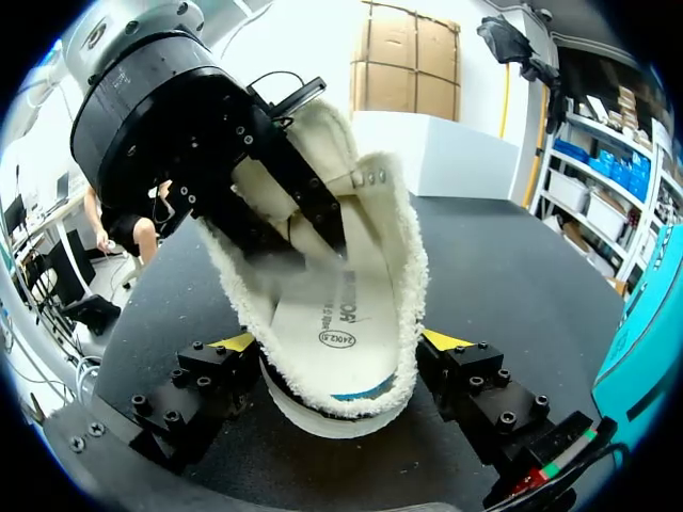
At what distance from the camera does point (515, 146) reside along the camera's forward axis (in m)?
0.355

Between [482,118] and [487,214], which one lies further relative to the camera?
[482,118]

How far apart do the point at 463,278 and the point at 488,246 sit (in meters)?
0.091

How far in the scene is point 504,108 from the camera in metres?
0.891

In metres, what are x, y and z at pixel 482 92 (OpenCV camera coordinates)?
(0.954, -1.104, 1.020)

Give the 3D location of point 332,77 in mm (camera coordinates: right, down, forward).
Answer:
(-70, -1130, 1122)

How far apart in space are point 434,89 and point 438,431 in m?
1.731

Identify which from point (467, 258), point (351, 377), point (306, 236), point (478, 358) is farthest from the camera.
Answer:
point (467, 258)

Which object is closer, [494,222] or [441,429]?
[441,429]

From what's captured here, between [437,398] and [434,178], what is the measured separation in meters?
0.363

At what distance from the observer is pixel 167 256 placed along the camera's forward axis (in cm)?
19.2

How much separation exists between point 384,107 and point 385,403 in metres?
1.495

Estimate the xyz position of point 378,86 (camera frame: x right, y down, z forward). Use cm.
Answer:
(21.6, -103.4, 110.9)

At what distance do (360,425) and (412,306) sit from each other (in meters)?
0.057

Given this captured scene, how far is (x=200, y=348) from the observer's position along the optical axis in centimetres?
7.0

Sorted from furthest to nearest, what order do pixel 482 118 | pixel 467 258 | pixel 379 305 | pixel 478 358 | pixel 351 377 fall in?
pixel 482 118, pixel 467 258, pixel 379 305, pixel 351 377, pixel 478 358

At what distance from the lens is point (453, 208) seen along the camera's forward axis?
0.334 m

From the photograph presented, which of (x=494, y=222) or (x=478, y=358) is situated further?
(x=494, y=222)

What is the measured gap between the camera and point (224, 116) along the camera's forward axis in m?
0.084

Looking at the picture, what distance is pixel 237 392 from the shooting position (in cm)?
6.9

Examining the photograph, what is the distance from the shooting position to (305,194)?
0.119 metres

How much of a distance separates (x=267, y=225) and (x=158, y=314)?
0.119 metres

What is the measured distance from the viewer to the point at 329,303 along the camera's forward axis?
121 millimetres
